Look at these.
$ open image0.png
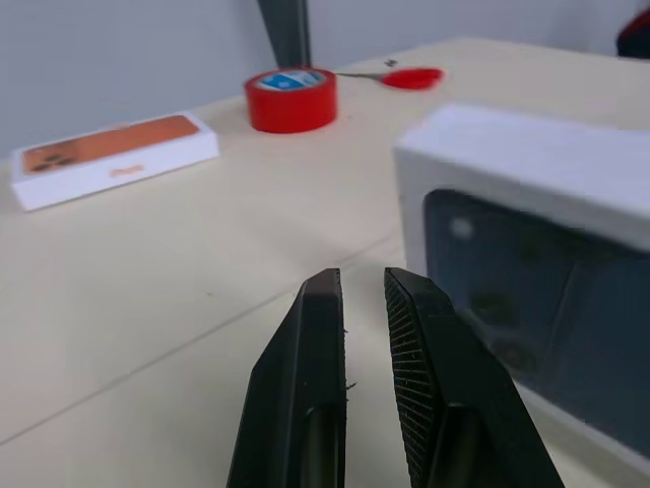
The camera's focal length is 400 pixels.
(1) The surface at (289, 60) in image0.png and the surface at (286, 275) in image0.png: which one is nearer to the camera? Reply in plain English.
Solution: The closer one is the surface at (286, 275) in image0.png.
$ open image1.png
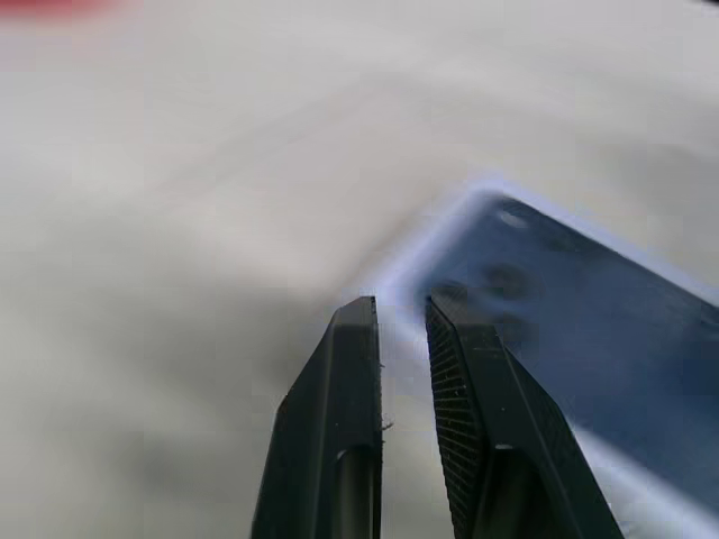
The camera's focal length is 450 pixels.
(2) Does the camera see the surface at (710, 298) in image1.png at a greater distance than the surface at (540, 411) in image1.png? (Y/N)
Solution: Y
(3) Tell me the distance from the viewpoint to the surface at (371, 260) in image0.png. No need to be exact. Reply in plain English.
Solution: It's about 27 cm away.
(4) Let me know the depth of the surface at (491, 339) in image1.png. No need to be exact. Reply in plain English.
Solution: It's 7 cm away.
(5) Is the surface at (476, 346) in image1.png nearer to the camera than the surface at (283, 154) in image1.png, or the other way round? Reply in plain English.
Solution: The surface at (476, 346) in image1.png is closest.
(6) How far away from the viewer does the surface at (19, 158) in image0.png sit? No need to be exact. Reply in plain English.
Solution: The surface at (19, 158) in image0.png sits about 39 cm away.
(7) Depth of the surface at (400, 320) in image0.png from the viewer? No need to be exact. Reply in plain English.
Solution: It's 8 cm away.
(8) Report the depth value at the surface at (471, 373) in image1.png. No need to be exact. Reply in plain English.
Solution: It's roughly 7 cm from the lens.
